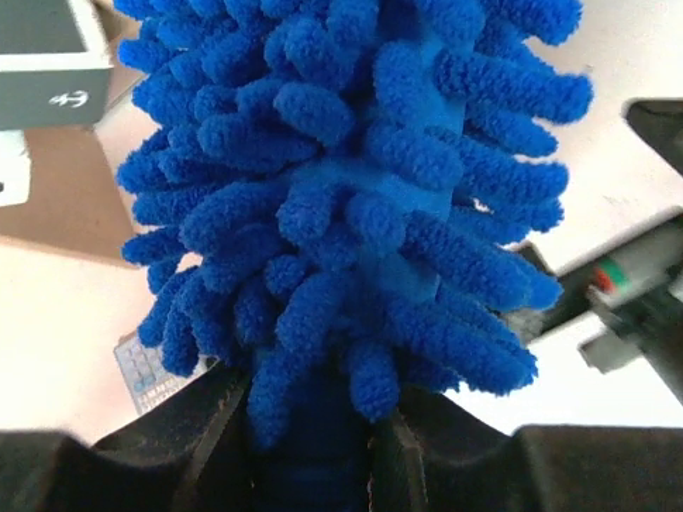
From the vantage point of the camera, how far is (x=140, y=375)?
1.634 ft

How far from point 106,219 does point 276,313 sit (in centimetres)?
45.6

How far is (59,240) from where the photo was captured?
42.8 cm

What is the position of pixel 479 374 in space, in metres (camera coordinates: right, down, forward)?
(0.023, 0.020, 0.092)

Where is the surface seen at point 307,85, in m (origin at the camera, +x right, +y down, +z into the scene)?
(-0.006, -0.028, 0.090)

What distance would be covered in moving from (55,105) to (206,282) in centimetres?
18.1

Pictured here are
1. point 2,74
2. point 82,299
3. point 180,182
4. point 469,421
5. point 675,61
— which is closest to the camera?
point 469,421

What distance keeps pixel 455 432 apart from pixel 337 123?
0.051 metres

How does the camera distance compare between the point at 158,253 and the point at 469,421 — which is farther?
the point at 158,253

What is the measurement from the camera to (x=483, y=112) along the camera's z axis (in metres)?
0.103

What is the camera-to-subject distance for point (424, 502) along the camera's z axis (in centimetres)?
6.1

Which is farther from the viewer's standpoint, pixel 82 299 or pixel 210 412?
pixel 82 299

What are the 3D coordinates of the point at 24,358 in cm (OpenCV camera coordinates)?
(-33.0, 10.7, 55.6)

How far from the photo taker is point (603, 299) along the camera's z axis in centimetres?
15.3

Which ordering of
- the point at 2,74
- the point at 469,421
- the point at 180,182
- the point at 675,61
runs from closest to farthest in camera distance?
the point at 469,421 < the point at 180,182 < the point at 2,74 < the point at 675,61

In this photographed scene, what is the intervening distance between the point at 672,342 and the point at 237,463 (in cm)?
14.6

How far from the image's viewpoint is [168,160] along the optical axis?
0.102m

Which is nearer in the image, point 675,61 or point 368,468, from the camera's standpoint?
point 368,468

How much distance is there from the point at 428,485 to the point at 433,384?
0.042 m

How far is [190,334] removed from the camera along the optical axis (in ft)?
0.358

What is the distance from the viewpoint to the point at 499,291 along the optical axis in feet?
0.297

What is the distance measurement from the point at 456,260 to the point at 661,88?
0.420 m

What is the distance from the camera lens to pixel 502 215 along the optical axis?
107mm
